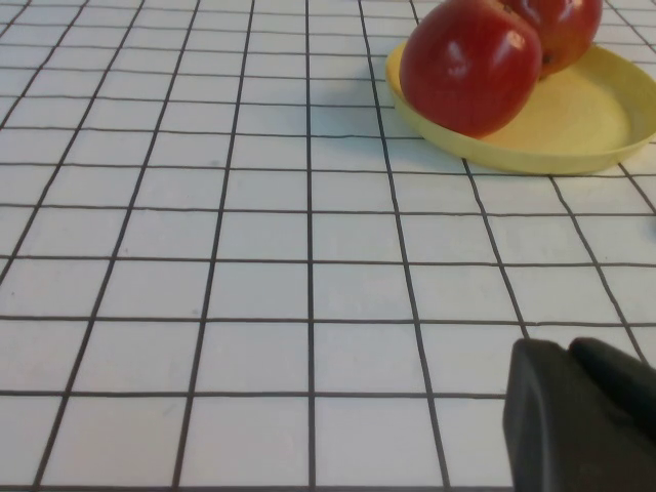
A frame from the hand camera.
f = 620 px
[INFO] depth reading for the apples at (472, 66): 0.339 metres.
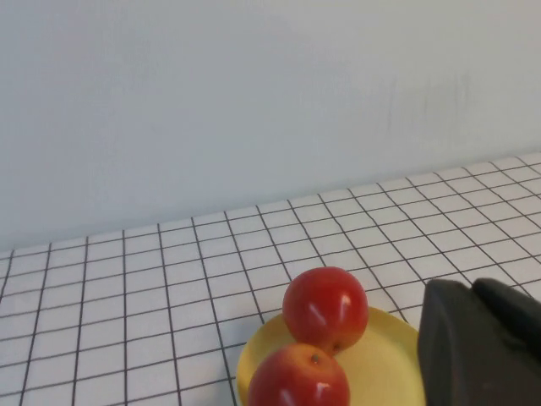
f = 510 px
[INFO] depth reading for the yellow plate at (385, 364): 0.487 metres.
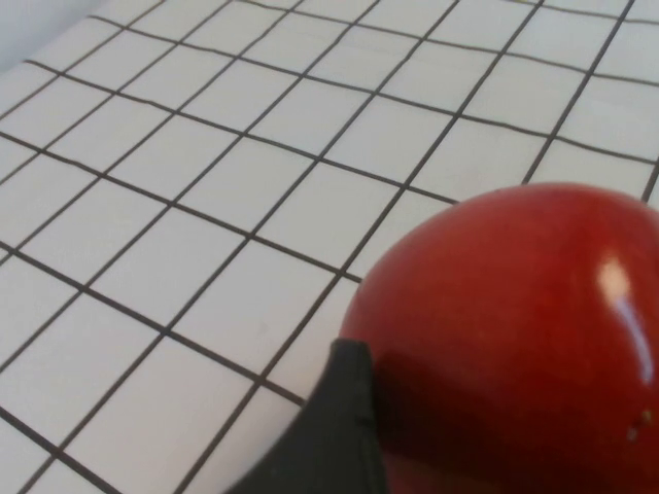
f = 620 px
[INFO] depth reading for the surface at (331, 340): 0.206 metres.
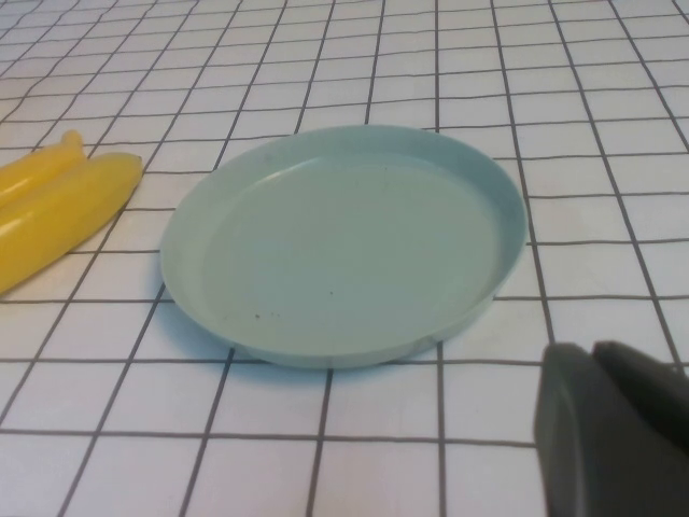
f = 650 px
[INFO] depth reading for the mint plate at (345, 243): 0.355 metres.
